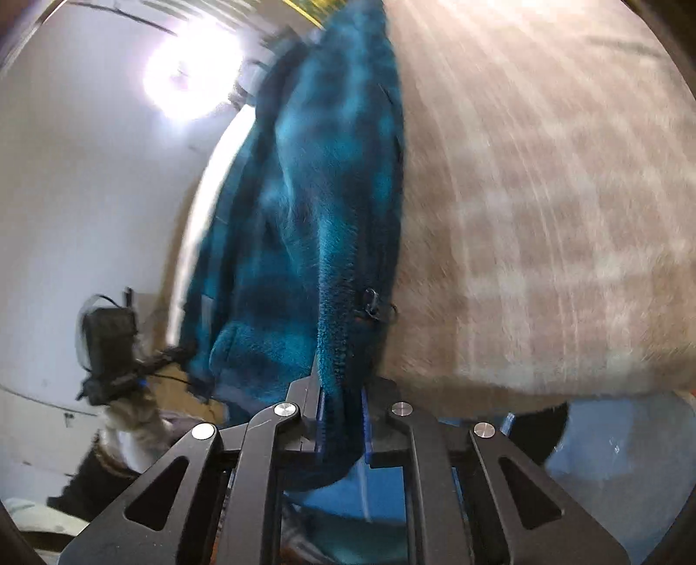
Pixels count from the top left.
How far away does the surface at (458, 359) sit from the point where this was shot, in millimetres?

104 millimetres

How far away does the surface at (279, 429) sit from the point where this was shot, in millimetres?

68 millimetres

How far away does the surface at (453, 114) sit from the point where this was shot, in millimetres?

132 millimetres

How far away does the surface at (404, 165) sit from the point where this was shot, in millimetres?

147 millimetres

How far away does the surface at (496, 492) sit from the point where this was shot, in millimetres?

40 millimetres

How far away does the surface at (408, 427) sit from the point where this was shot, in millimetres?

67 millimetres

